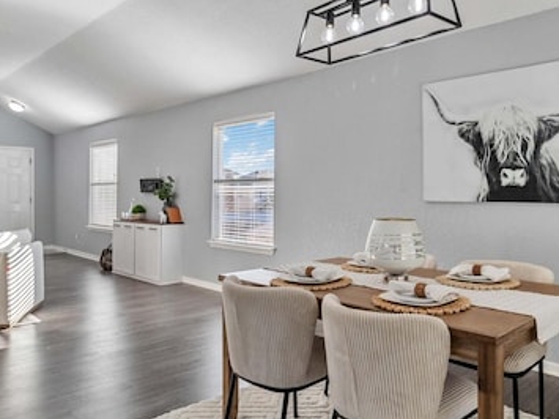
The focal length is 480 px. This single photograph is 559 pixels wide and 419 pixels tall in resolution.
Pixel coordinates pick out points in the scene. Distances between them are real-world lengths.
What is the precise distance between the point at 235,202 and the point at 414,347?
15.3ft

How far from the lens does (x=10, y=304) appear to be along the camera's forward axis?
15.0ft

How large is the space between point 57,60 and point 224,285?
5.83 metres

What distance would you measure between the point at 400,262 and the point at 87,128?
8.35 meters

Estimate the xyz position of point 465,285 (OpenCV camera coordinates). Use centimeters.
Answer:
(87, 36, 214)

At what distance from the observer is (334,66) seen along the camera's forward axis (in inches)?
179

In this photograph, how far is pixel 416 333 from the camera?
146 centimetres

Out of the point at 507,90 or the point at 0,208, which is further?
the point at 0,208

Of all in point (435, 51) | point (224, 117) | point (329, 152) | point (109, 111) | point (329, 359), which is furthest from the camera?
point (109, 111)

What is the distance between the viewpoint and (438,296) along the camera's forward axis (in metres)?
1.80

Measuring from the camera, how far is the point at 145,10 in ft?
15.8

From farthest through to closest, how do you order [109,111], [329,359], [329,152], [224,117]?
1. [109,111]
2. [224,117]
3. [329,152]
4. [329,359]

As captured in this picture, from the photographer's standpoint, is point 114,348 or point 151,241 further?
point 151,241

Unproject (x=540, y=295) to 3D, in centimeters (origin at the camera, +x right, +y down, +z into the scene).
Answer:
(113, 37, 194)

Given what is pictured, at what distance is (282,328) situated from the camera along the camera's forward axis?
1.96m

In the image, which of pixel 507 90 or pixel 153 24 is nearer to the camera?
pixel 507 90

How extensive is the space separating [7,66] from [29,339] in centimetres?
474

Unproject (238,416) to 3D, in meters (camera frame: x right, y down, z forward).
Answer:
(-0.21, 1.13, 2.67)

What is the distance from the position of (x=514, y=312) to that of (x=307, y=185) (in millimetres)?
3329

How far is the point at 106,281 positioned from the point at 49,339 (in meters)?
2.78

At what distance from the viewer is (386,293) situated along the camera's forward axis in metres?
1.95

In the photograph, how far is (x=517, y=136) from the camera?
3.14 m

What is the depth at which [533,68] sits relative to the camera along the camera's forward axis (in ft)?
10.0
